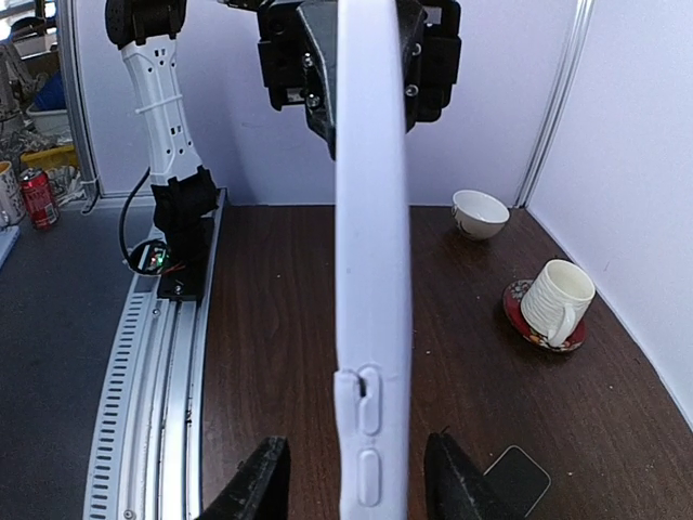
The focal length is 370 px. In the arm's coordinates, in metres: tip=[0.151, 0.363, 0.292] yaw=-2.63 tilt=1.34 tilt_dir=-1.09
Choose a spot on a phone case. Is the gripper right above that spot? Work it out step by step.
Phone case: pixel (375, 270)
Going straight down, the gripper lands at: (357, 454)
Error right in the picture ~ -0.005 m (as if seen from straight overhead; perspective puts the point's pixel right of the landing spot)
Error up in the picture ~ 0.003 m
Picture right, in the arm's axes = (cos(yaw), sin(yaw)) = (cos(-2.63), sin(-2.63)) = (-0.872, -0.490)
Picture up, in the arm's axes = (-sin(yaw), cos(yaw)) = (0.490, -0.872)
Move = error right * picture right + error up * picture up = -0.005 * (-0.872, -0.490) + 0.003 * (0.490, -0.872) = (0.006, 0.000) m
Target = tip + move = (0.151, 0.363) + (0.006, 0.000) = (0.157, 0.363) m
Distance to move = sqrt(0.006**2 + 0.000**2) = 0.006 m
Lined up (within 0.02 m)? 0.006 < 0.02, so yes
